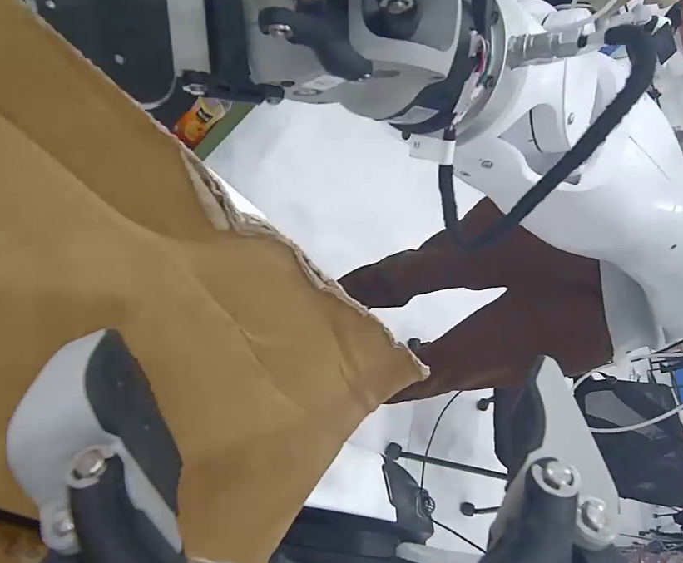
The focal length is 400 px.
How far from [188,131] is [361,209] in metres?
0.83

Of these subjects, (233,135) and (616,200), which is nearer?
(616,200)

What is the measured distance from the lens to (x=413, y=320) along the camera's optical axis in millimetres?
1674

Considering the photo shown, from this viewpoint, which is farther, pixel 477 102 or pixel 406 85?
pixel 477 102

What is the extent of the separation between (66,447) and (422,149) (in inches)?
7.39

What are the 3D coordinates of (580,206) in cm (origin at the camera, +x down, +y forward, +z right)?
(-5.5, 30.0, 17.5)

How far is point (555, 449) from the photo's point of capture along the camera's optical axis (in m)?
0.09

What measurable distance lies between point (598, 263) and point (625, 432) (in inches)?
43.08

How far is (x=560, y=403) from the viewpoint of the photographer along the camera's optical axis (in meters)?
0.10

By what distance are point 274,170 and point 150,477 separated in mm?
1364

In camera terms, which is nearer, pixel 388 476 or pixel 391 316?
pixel 388 476

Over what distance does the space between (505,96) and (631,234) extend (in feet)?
0.66

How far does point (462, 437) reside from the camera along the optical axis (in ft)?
5.50

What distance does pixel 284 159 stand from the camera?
4.661 ft

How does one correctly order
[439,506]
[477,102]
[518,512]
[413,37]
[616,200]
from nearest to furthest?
[518,512]
[413,37]
[477,102]
[616,200]
[439,506]

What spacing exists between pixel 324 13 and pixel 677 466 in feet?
5.92

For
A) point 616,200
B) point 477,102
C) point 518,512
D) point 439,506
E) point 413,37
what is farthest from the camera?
point 439,506

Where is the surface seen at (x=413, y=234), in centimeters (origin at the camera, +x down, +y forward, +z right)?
(-21.5, 189.4, 33.5)

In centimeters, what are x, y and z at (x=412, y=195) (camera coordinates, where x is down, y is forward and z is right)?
(-40.9, 198.4, 33.8)

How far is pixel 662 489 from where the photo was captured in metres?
1.24

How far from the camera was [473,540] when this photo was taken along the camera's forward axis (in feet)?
5.29

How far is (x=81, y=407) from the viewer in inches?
3.10

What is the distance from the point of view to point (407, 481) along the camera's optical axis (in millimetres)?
884
